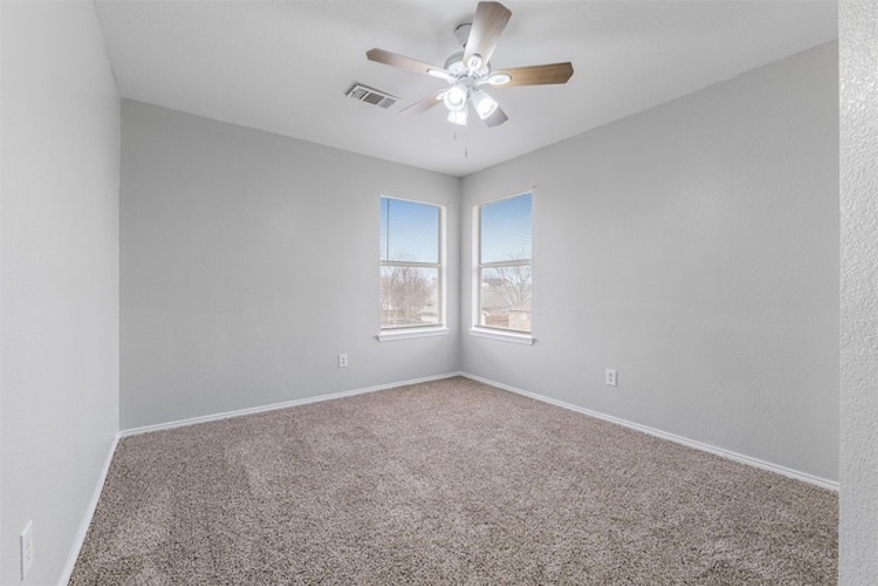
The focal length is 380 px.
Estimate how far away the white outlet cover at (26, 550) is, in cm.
111.0
